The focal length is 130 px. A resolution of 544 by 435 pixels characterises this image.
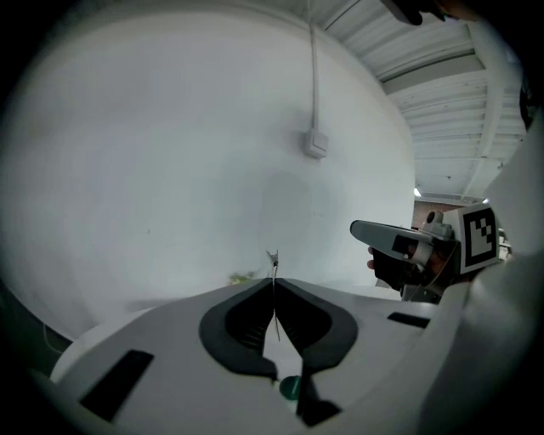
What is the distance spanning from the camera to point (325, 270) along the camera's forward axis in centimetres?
57.3

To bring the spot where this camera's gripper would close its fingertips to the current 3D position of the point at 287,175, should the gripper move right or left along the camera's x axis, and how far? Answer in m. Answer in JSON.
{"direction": "right", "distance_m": 0.045}

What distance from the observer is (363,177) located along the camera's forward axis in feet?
1.97

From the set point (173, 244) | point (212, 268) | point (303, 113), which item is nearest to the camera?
point (173, 244)

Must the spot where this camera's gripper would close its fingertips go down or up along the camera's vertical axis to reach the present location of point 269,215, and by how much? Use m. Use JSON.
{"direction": "up", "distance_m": 0.060}

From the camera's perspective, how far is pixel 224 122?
1.039 feet

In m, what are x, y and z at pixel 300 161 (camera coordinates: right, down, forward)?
(0.102, -0.200, 0.434)

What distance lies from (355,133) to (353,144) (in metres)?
0.08

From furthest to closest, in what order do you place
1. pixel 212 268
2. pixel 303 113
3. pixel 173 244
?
pixel 303 113 > pixel 212 268 > pixel 173 244

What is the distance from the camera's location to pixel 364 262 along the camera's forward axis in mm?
741

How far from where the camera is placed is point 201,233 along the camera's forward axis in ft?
1.13

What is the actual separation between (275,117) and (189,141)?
0.29 m

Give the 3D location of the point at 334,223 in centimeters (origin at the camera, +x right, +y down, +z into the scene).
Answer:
(28.2, 2.6, 54.8)

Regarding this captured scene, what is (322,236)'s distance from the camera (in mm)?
529

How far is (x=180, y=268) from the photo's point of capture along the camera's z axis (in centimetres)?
32.9

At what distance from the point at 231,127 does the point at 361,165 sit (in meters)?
0.66

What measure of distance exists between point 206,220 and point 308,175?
1.237ft

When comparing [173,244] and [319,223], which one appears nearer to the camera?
[173,244]

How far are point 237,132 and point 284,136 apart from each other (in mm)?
158

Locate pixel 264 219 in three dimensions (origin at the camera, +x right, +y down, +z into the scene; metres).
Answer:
(-0.024, 0.007, 0.415)

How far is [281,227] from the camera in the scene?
443mm

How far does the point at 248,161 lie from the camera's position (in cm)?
36.6

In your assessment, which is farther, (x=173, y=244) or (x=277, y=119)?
(x=277, y=119)

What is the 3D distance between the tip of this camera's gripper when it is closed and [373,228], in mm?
127

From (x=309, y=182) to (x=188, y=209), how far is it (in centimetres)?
41.6

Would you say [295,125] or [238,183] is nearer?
[238,183]

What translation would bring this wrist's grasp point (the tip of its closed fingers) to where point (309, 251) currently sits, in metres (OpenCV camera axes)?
(0.148, 0.091, 0.402)
